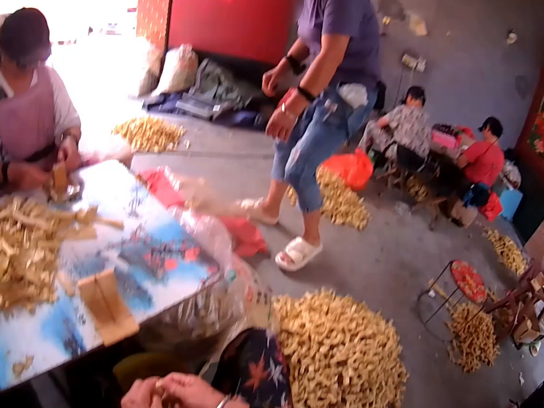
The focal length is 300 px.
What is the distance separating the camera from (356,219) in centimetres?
172.9

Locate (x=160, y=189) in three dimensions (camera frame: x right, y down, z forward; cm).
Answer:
(-46.4, -6.4, 117.2)

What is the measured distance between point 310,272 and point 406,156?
1156 mm

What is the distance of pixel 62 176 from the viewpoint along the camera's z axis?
0.638 m

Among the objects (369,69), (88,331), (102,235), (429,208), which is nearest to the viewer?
(88,331)

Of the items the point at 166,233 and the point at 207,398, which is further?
the point at 166,233

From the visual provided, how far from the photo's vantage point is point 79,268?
20.06 inches

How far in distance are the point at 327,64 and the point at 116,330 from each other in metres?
0.886

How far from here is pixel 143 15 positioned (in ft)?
7.424

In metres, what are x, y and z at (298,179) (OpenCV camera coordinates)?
(0.098, -0.088, 1.078)

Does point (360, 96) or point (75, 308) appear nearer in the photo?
point (75, 308)

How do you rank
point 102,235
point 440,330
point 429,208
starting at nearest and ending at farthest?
1. point 102,235
2. point 440,330
3. point 429,208

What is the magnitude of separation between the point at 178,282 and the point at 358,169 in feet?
5.318

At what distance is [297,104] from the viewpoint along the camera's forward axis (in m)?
0.898

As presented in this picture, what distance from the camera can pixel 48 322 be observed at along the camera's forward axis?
0.389 meters

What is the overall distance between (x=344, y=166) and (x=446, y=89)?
193.1cm

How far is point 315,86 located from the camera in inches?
34.22

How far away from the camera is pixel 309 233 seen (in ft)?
4.149

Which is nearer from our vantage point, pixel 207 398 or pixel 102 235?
pixel 207 398

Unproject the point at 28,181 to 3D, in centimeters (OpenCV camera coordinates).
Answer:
(-67.2, -7.9, 61.7)

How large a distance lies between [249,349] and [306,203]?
65.4 cm

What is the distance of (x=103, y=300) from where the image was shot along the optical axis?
0.445m

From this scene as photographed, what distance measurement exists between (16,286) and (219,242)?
0.475 m
